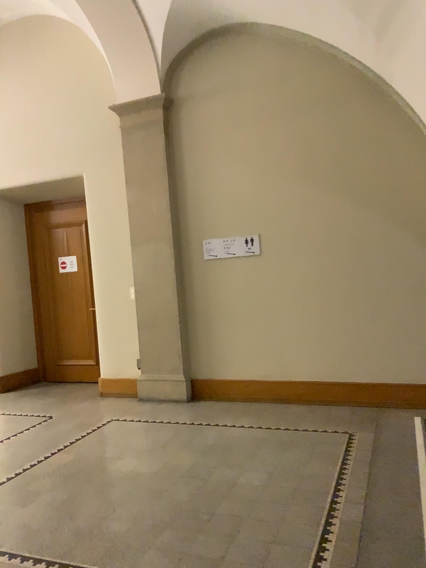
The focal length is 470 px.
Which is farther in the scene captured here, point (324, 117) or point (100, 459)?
point (324, 117)

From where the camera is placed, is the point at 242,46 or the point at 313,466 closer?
the point at 313,466

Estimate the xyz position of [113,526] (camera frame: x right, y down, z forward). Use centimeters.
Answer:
(-55, 139, 264)

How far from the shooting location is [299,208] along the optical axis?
4.68 m

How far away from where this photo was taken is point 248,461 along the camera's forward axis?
3.40m

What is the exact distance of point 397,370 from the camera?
439 centimetres

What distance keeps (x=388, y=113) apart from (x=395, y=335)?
80.5 inches

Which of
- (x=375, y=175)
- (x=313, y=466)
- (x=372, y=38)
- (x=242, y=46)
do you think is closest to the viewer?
(x=313, y=466)

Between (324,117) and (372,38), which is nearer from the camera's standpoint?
(372,38)

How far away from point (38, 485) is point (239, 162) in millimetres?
3442

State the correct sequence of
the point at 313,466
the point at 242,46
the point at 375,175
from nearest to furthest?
the point at 313,466 → the point at 375,175 → the point at 242,46

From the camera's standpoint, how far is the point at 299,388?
4.73m

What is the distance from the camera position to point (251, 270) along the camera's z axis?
16.1 ft

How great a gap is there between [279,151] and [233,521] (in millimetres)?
3415

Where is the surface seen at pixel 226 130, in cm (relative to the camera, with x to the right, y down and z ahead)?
(15, -154, 493)

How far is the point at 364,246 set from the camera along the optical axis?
4.47 meters

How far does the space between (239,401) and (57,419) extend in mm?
1839

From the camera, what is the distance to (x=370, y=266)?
4449 millimetres

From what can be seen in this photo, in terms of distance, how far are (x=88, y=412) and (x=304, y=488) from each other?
2674 mm

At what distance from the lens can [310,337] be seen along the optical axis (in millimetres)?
4699

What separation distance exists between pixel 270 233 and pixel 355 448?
7.29 ft

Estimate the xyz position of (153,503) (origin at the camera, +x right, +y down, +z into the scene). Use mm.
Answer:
(-359, 1375, 2867)

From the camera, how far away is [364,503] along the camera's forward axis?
2.68 meters
